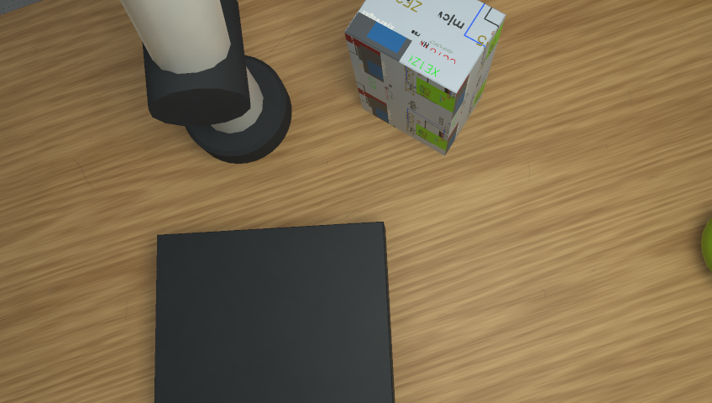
Please report the distance between the lens and the box at column 423, row 63. (Unit: centimeters)
roughly 42.8 cm
Distance of the box at column 423, row 63 relative to the spot at pixel column 93, row 49, in centimeters?
roughly 38.0 cm
Length of the straight line joining the spot at pixel column 307, row 208 and the spot at pixel column 666, row 250, in centimeters?
roughly 32.1 cm
Is the camera more than 73 cm away from the spot at pixel column 320, row 311? True or false?
false
What's the camera's distance to the spot at pixel column 93, row 49, in centimeters?
roughly 63.5 cm
Tell me the distance from the viewpoint to the spot at pixel column 364, row 353. (Unit: centimeters)
roughly 51.2 cm
How far would I have to move to get from the spot at pixel column 572, row 65 to the spot at pixel column 320, row 311 in a straight line, in centimeters?
roughly 32.6 cm
